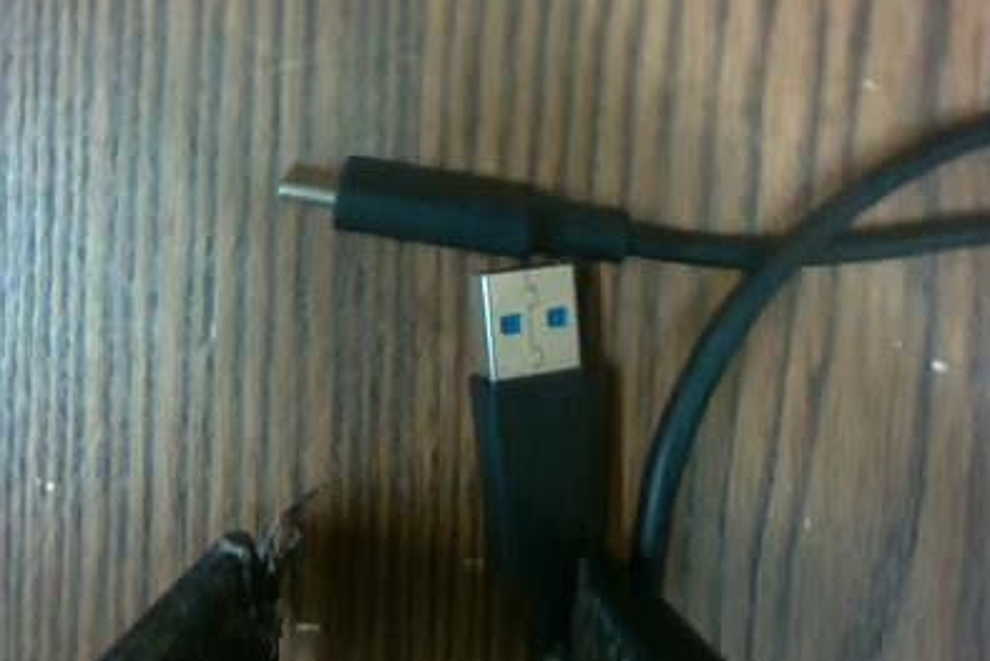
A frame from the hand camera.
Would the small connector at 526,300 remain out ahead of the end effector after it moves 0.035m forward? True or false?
False
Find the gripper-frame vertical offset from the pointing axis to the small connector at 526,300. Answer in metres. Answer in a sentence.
Shift 0.028m up.
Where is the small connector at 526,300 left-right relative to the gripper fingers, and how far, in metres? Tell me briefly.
For the small connector at 526,300: 0.011m right.
